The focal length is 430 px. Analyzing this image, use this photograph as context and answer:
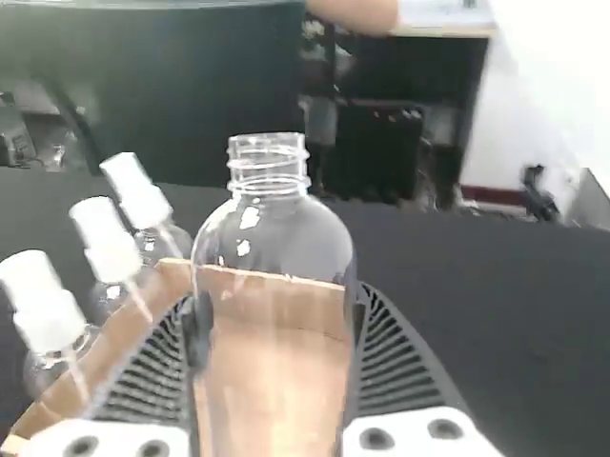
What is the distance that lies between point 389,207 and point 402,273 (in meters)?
0.102

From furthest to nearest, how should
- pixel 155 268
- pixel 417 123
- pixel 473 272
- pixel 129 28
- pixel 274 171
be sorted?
1. pixel 417 123
2. pixel 129 28
3. pixel 473 272
4. pixel 155 268
5. pixel 274 171

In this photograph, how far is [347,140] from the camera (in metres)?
1.575

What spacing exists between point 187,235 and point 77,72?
62.5cm

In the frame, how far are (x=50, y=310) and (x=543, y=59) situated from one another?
155.8 centimetres

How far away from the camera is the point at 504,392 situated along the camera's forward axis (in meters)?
0.273

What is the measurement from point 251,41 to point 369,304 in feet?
2.253

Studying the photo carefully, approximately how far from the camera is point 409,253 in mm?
385

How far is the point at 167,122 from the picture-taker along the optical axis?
0.804 m

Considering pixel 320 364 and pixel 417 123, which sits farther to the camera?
pixel 417 123

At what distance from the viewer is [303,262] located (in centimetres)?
11.0

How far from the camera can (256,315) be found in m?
0.110

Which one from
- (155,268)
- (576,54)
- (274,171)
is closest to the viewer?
(274,171)

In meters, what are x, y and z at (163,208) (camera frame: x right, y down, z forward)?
(-0.081, -0.010, 0.258)

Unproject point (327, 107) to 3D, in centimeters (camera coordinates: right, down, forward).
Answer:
(7.1, -30.2, 111.3)

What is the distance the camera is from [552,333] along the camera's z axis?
30.9 cm

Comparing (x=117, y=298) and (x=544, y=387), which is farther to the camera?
(x=544, y=387)

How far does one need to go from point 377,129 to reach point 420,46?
0.309m

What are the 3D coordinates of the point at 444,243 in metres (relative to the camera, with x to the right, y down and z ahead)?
(0.132, 0.017, 0.395)

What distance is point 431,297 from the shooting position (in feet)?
1.118

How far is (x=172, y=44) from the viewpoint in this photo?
2.312ft

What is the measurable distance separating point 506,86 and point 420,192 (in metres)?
0.465
